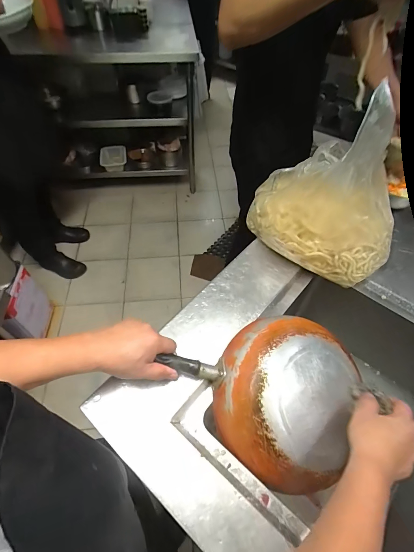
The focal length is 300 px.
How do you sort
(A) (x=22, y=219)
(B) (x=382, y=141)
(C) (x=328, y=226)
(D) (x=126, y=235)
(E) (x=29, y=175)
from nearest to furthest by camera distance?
(B) (x=382, y=141) < (C) (x=328, y=226) < (E) (x=29, y=175) < (A) (x=22, y=219) < (D) (x=126, y=235)

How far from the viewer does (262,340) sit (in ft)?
1.55

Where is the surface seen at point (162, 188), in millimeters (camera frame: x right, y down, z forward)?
(-330, -647, 2214)

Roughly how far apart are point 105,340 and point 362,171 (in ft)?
1.61

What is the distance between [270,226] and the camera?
626 millimetres

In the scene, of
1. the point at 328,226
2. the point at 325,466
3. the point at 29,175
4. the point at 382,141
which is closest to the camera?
the point at 325,466

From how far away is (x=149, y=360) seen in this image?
0.45 m

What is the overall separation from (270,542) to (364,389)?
0.821 ft

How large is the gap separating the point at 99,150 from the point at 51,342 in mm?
1955

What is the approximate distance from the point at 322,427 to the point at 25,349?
42.2 cm

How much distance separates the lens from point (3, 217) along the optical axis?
1.59 m

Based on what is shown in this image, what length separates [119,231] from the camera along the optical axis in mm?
1927

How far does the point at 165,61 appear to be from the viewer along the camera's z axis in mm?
1506

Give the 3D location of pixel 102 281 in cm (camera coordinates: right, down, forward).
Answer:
(-58.7, 2.8, 167.3)

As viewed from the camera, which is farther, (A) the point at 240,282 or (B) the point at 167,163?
(B) the point at 167,163

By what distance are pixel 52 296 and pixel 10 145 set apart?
29.41 inches

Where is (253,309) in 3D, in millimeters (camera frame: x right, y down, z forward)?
(90, 65, 574)

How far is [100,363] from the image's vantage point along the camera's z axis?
41.3cm

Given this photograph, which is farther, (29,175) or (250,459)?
(29,175)

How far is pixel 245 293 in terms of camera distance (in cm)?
59.9

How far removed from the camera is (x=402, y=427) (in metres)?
0.40

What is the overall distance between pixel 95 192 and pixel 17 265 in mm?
1039

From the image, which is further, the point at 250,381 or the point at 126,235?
the point at 126,235
